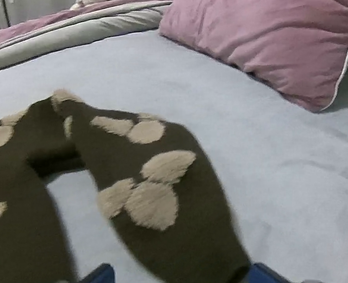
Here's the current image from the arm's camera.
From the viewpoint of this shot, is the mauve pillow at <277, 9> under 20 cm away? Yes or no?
No.
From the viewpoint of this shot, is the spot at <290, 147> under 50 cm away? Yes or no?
Yes.
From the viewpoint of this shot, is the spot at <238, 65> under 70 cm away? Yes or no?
Yes.
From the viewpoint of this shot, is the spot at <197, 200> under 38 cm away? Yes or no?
Yes.
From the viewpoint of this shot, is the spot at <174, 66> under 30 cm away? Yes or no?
No.
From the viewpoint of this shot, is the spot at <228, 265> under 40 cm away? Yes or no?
Yes.
